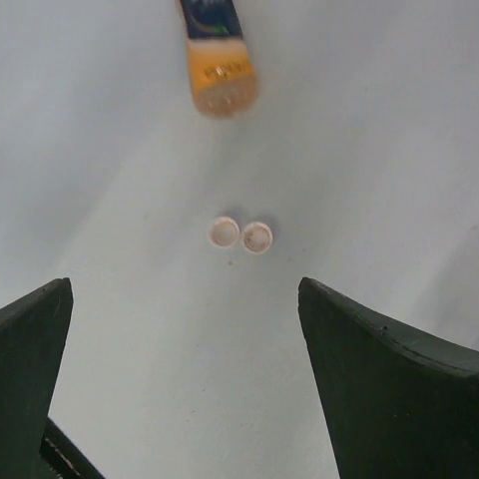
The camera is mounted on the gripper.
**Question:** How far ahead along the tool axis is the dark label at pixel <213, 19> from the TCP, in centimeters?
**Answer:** about 32.8 centimeters

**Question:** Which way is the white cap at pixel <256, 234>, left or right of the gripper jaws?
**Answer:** right

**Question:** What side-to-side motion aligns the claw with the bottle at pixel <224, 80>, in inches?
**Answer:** right by 1.4 inches

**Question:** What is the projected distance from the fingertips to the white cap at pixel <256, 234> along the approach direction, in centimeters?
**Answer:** about 16.9 centimeters

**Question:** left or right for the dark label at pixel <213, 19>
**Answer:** right

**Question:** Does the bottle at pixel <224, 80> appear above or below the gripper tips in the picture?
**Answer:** above

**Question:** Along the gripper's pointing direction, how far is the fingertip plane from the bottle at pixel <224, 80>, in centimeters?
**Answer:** about 26.2 centimeters

